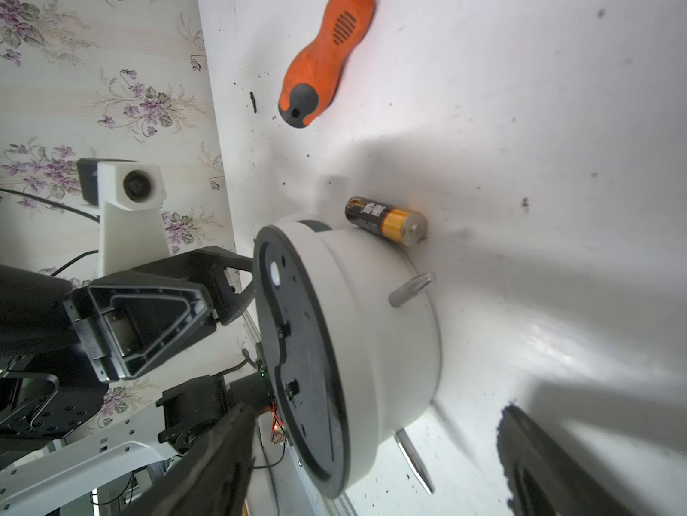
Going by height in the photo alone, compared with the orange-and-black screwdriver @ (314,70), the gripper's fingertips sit lower.
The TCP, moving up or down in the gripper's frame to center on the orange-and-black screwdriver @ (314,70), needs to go 0.10 m up.
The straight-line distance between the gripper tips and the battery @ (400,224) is 0.07 m.
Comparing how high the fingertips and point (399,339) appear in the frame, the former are lower.
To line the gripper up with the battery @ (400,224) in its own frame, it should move 0.01 m right and 0.05 m up.
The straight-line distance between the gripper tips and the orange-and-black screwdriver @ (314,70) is 0.15 m.
